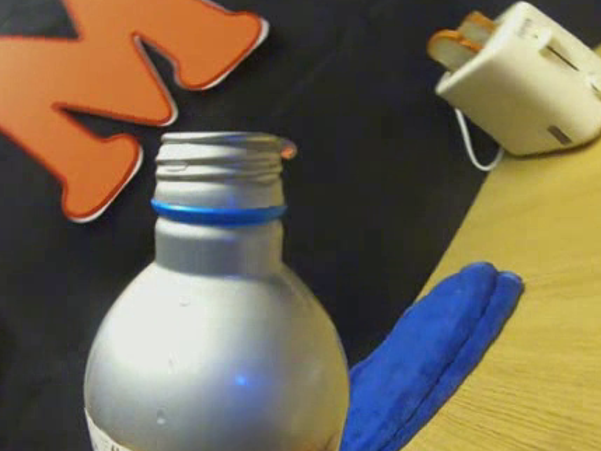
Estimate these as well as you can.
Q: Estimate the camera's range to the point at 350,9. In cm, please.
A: 58.4 cm.
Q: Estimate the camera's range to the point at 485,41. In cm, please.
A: 44.8 cm.
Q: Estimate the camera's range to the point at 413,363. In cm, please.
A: 36.1 cm.
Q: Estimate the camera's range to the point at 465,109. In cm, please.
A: 54.0 cm.
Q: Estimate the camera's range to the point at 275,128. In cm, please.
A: 52.3 cm.
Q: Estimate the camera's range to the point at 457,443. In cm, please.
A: 27.3 cm.
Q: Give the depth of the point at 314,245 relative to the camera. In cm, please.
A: 50.7 cm.
